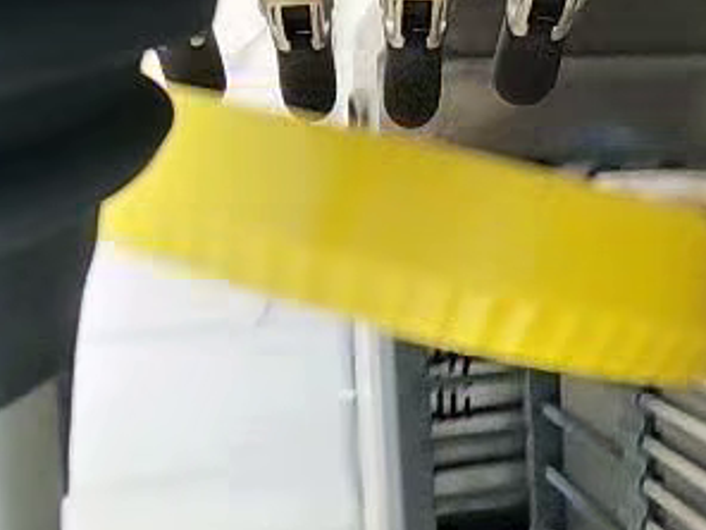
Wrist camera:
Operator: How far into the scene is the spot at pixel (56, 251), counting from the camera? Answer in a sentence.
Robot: The spot at pixel (56, 251) lies at roughly 0.063 metres from the camera.
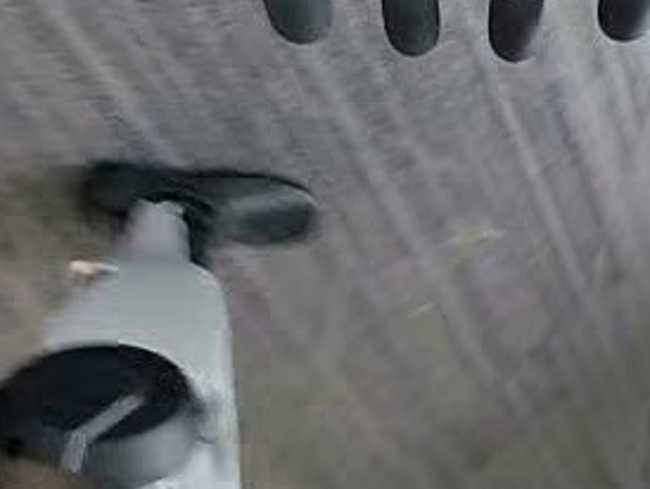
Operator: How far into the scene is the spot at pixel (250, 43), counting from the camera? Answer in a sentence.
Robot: The spot at pixel (250, 43) lies at roughly 0.673 metres from the camera.
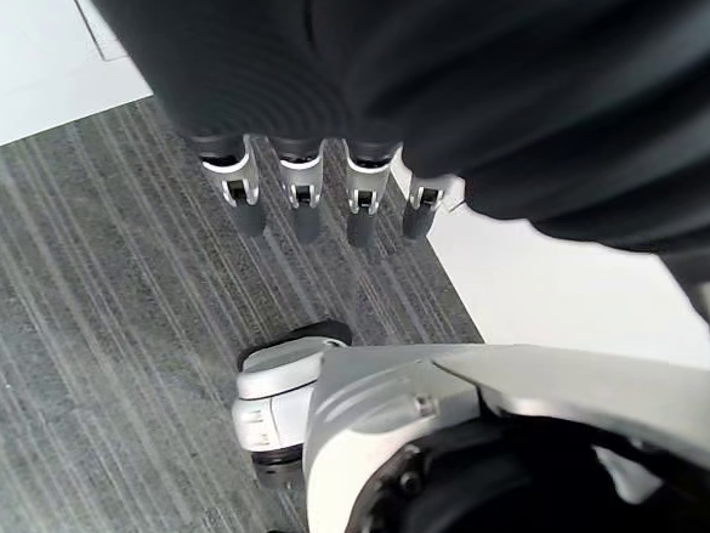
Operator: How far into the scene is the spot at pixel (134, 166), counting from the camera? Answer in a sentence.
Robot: The spot at pixel (134, 166) lies at roughly 0.611 metres from the camera.
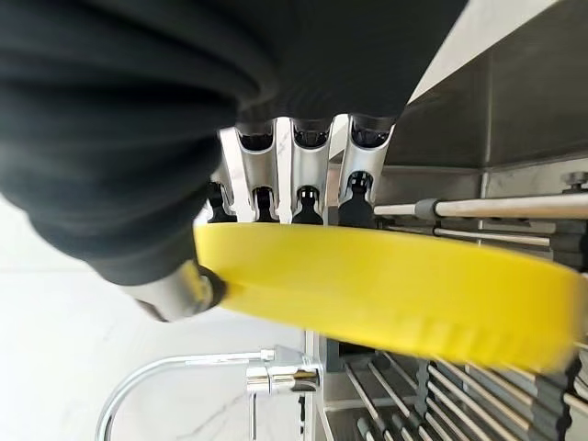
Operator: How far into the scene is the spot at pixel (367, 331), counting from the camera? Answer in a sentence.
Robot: The spot at pixel (367, 331) lies at roughly 0.100 metres from the camera.
